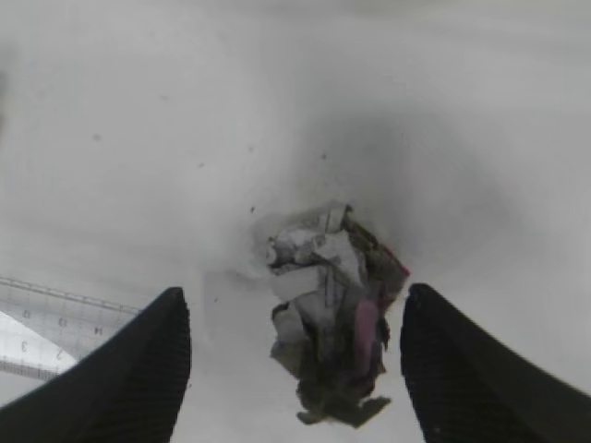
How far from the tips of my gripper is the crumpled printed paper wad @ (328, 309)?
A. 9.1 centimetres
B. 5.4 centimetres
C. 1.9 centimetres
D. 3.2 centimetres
C
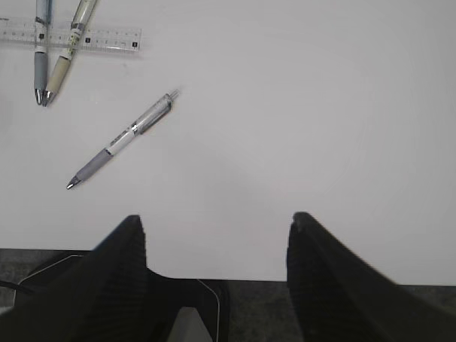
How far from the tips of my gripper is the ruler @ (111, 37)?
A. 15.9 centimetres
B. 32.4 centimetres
B
